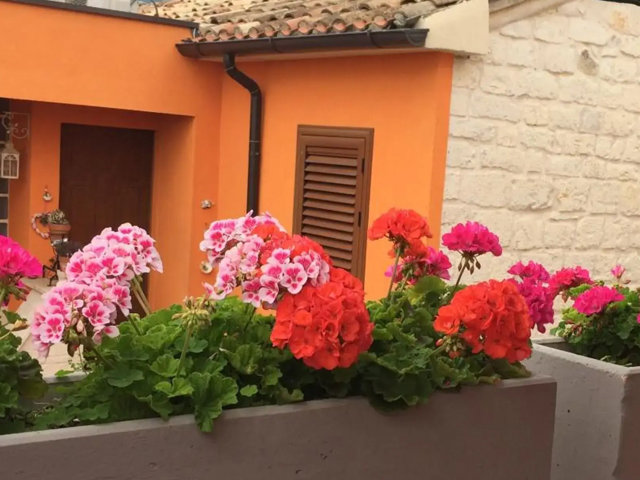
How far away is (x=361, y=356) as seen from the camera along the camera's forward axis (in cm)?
165

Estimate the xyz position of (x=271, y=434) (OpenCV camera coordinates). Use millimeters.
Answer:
(-76, 307, 1527)

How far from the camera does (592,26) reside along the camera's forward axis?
19.9 feet

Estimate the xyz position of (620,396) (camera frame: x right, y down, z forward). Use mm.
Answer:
(642, 335, 2010)

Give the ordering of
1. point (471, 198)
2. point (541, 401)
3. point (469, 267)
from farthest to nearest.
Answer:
point (471, 198) → point (469, 267) → point (541, 401)

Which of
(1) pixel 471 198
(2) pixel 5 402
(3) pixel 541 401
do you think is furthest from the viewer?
(1) pixel 471 198

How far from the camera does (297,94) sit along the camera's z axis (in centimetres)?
746

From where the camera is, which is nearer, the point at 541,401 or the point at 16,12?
the point at 541,401

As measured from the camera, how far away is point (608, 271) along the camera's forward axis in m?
6.30

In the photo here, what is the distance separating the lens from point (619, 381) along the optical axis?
2.02m

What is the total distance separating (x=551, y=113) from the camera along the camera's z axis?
5.97 meters

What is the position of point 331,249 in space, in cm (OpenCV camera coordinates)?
(8, 7, 682)

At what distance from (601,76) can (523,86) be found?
0.63 m

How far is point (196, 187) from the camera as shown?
29.1 feet

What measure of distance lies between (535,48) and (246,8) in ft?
12.6

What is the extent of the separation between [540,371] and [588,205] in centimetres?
419

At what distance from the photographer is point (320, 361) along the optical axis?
1535mm

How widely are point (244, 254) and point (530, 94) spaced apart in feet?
15.1

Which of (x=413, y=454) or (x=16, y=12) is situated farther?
(x=16, y=12)

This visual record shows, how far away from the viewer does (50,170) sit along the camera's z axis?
30.0 ft

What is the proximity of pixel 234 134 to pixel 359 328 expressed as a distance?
7.16 metres

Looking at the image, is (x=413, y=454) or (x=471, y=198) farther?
(x=471, y=198)

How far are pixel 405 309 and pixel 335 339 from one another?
14.8 inches
